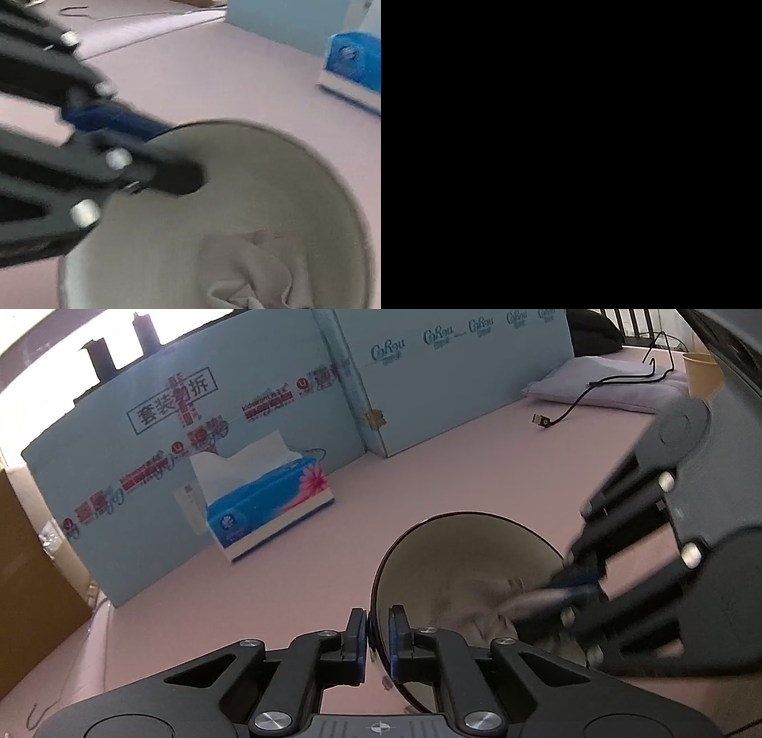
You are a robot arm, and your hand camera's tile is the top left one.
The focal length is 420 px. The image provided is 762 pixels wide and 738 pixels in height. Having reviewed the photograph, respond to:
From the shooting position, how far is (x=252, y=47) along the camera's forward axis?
0.53 m

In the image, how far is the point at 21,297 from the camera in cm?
19.2

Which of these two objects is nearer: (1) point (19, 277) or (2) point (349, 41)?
(1) point (19, 277)

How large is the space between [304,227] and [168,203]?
50mm

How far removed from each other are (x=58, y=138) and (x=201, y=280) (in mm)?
205

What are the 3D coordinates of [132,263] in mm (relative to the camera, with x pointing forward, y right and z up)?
(147, -21, -38)

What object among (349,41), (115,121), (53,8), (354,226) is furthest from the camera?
(53,8)

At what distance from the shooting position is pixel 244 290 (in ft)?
0.47

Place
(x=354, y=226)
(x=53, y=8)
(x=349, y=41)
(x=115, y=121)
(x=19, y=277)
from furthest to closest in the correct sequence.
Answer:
(x=53, y=8) → (x=349, y=41) → (x=19, y=277) → (x=115, y=121) → (x=354, y=226)

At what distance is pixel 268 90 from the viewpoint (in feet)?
1.38

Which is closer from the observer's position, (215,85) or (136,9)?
(215,85)

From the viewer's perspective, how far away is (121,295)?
5.61 inches

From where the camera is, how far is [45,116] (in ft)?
1.12

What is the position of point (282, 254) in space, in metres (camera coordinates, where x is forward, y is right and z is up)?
(0.147, 0.033, -0.036)

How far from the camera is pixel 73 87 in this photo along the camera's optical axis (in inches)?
6.08

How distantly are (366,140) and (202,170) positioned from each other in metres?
0.26

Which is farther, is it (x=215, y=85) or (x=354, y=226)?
(x=215, y=85)

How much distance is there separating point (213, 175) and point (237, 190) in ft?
0.03

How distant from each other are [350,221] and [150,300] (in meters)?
0.08

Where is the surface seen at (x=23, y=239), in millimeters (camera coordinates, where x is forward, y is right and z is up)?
(99, -42, -19)

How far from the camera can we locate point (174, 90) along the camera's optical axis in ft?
1.30

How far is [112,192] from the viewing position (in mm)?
137
